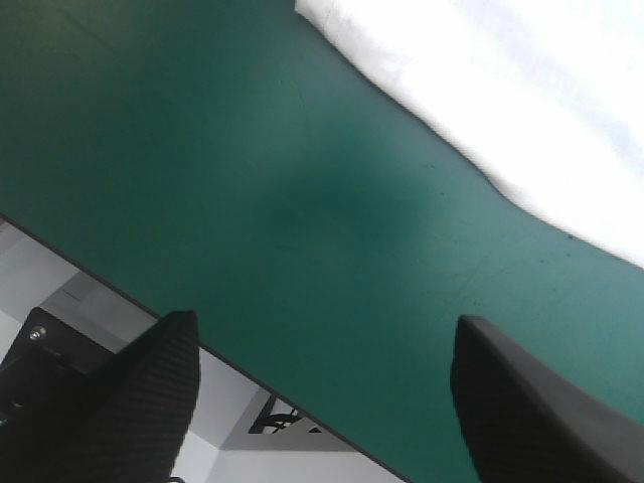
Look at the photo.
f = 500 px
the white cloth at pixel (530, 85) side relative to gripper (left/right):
Right.
